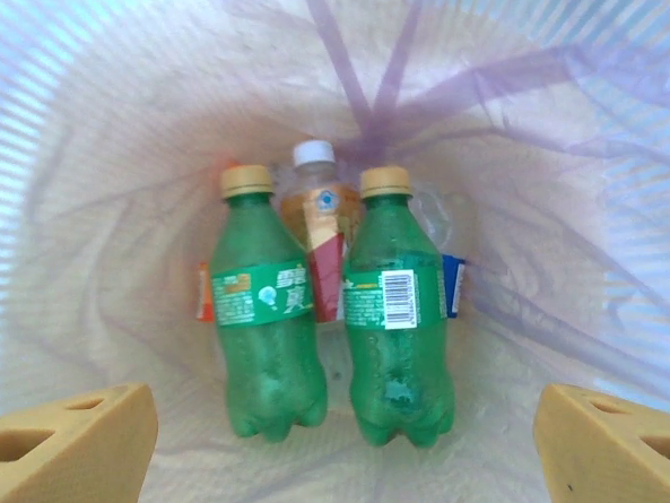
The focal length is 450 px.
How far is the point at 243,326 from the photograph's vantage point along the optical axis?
0.813ft

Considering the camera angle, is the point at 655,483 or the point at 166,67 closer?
the point at 655,483

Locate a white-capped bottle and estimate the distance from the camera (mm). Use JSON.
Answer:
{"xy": [315, 200], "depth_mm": 298}

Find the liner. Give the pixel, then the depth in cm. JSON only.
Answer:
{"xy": [492, 88], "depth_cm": 19.7}

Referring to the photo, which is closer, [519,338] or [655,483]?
[655,483]

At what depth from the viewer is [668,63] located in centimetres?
12.0

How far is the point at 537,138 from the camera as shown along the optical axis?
0.639 ft

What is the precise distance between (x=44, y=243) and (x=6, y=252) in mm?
19

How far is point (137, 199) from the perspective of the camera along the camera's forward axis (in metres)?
0.251

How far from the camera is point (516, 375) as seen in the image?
21.7cm

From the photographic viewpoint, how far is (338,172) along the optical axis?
33.5 cm

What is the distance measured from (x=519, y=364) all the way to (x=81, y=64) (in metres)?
0.239

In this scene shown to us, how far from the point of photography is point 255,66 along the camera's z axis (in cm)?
23.2

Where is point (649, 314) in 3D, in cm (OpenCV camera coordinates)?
(9.6, 1.9, 13.4)

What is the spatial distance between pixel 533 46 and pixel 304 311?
17.4 cm

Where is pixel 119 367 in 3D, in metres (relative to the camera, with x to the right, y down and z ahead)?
(-0.117, 0.063, 0.243)

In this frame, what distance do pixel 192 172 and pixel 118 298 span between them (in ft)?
0.324

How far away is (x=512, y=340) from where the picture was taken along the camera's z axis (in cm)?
22.7

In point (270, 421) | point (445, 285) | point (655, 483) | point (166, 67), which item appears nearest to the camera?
point (655, 483)
